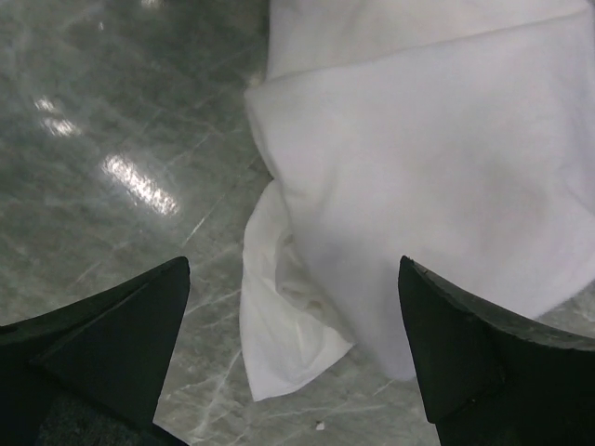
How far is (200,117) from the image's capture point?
242mm

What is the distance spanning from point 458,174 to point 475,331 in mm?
141

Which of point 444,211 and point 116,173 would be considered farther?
point 116,173

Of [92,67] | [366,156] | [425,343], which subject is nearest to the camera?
[425,343]

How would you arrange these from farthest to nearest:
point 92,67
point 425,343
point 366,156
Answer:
point 92,67 > point 366,156 > point 425,343

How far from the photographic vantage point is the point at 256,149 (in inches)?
9.82

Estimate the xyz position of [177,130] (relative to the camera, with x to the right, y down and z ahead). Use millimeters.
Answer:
(-85, -60, 242)

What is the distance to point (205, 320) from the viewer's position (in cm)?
26.5

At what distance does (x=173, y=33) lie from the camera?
23.2 cm

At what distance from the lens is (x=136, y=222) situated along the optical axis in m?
0.249

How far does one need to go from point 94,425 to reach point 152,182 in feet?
0.609

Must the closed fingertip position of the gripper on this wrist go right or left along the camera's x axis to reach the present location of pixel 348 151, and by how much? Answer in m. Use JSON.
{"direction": "right", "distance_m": 0.028}

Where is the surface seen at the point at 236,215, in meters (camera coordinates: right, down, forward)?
(-0.047, -0.004, 0.256)

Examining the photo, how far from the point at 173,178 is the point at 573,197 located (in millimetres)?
242

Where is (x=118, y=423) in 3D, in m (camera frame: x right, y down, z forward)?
(-0.048, 0.053, 0.094)

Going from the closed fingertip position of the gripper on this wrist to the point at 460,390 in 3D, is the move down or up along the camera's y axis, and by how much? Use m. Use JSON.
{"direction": "down", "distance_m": 0.023}

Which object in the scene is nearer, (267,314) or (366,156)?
(366,156)

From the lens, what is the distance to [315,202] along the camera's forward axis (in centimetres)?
19.5

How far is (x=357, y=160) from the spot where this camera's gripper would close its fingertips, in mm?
77

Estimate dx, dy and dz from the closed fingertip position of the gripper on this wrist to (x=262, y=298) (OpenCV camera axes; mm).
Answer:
(-25, 38, 116)

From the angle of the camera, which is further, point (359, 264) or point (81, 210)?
point (81, 210)

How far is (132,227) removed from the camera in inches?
9.80

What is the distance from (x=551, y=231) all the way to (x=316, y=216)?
0.130m

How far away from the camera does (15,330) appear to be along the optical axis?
7.6 cm

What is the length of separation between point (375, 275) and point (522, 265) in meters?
0.082

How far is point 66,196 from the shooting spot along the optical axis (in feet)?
0.792

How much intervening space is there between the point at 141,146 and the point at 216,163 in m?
0.049
